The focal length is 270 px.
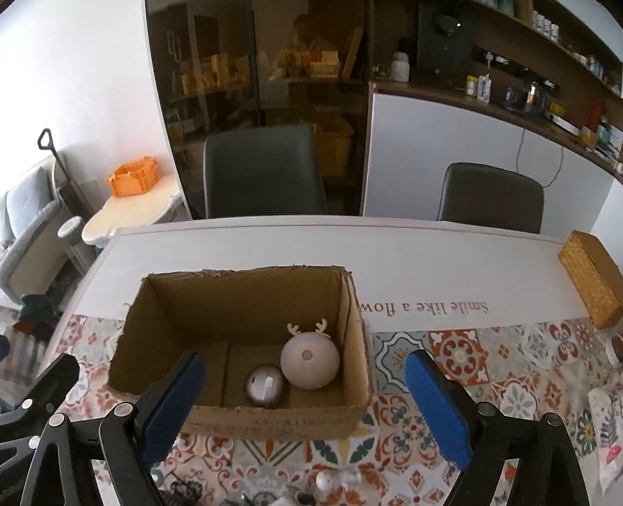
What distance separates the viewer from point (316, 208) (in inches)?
35.01

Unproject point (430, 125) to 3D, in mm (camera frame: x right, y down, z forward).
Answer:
(426, -470, 830)

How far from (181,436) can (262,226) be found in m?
0.44

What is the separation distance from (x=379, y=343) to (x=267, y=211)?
633 millimetres

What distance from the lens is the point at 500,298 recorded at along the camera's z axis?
422 millimetres

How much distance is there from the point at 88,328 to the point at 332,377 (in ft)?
1.54

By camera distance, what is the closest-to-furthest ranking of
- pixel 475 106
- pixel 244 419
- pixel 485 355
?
pixel 244 419 → pixel 485 355 → pixel 475 106

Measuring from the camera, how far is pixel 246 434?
226 millimetres

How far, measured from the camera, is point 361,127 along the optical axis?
989 mm

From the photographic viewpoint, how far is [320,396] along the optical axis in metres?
0.30

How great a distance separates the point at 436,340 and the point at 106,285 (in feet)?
2.13

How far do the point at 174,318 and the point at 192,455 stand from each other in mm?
183

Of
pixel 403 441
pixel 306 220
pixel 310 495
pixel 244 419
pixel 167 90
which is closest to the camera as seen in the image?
pixel 244 419

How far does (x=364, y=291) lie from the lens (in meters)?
0.44

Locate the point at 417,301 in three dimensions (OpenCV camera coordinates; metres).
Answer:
(0.178, 0.079, 0.423)

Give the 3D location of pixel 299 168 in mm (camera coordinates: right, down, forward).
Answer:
(-37, -275, 841)

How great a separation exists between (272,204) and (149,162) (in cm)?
97.0

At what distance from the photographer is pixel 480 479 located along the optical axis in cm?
3.7

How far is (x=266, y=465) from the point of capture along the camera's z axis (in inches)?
9.55

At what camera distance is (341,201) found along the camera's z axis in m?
1.30

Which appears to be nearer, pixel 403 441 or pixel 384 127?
pixel 403 441

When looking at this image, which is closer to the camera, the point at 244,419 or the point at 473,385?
the point at 244,419

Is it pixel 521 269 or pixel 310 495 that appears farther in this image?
pixel 521 269
